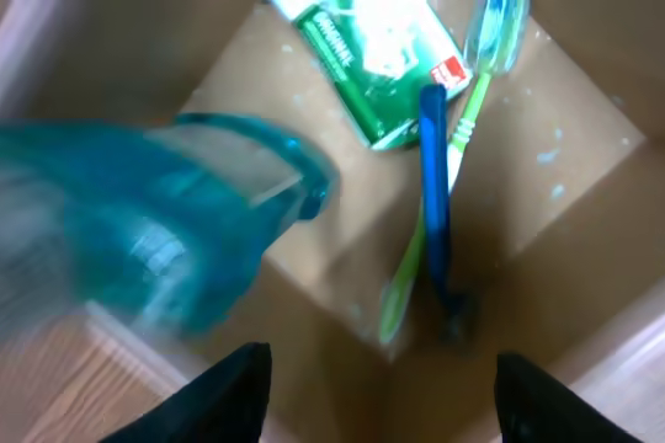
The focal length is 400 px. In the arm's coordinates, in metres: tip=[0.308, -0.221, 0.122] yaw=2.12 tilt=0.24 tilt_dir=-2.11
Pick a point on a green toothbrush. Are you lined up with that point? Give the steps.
Green toothbrush: pixel (498, 20)
Spot straight below the gripper: (404, 231)
Gap right in the image ≈ 0.040 m
Gap up in the image ≈ 0.102 m
Image right, in the arm's axes = (cos(yaw), sin(yaw)) = (cos(2.12), sin(2.12)) = (-0.522, 0.853)
Image up, in the arm's axes = (-sin(yaw), cos(yaw)) = (-0.853, -0.522)
Move = gap right × image right + gap up × image up = 0.040 × (-0.522, 0.853) + 0.102 × (-0.853, -0.522) = (-0.108, -0.019) m
Goal = tip + move = (0.308, -0.221) + (-0.108, -0.019) = (0.200, -0.240) m
Length of the move = √((-0.108)² + (-0.019)²) = 0.110 m
Lined up (within 0.02 m)? 0.110 ≥ 0.02, so no
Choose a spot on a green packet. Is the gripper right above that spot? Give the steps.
Green packet: pixel (381, 42)
Spot straight below the gripper: (404, 231)
Gap right in the image ≈ -0.010 m
Gap up in the image ≈ 0.088 m
Image right, in the arm's axes = (cos(yaw), sin(yaw)) = (cos(2.12), sin(2.12)) = (-0.522, 0.853)
Image up, in the arm's axes = (-sin(yaw), cos(yaw)) = (-0.853, -0.522)
Move = gap right × image right + gap up × image up = -0.010 × (-0.522, 0.853) + 0.088 × (-0.853, -0.522) = (-0.070, -0.054) m
Goal = tip + move = (0.308, -0.221) + (-0.070, -0.054) = (0.238, -0.275) m
Length of the move = √((-0.070)² + (-0.054)²) = 0.088 m
Lined up (within 0.02 m)? 0.088 ≥ 0.02, so no
